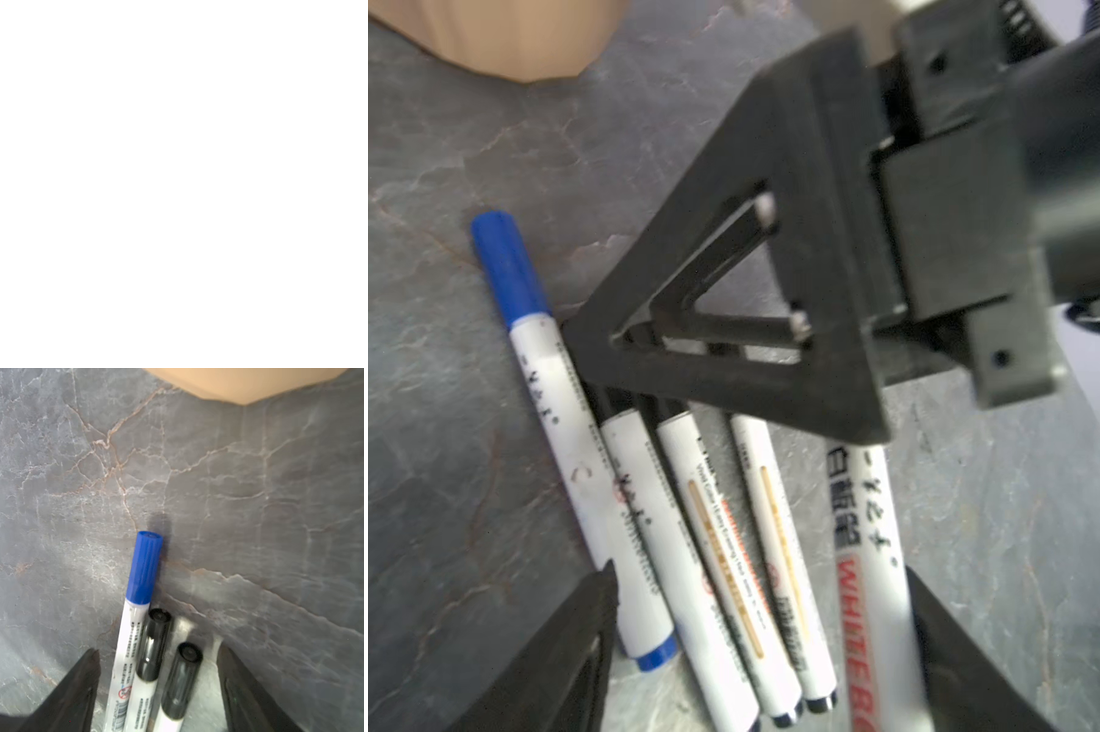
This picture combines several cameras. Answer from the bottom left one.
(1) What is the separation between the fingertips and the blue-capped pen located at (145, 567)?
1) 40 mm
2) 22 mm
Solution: 1)
